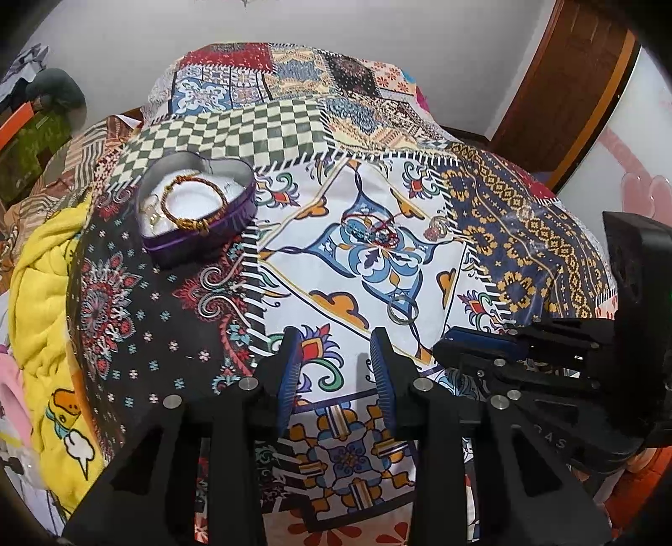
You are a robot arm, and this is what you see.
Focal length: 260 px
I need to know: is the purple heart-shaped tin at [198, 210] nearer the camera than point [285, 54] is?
yes
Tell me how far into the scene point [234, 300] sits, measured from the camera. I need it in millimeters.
Point [234, 300] sits about 149 millimeters away.
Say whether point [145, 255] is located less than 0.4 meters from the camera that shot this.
yes
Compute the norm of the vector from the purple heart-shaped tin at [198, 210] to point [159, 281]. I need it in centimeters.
That's roughly 5.7 centimeters.
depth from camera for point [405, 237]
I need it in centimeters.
Roughly 22.4 centimeters from the viewpoint.
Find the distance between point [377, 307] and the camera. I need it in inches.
Roughly 6.8 inches.
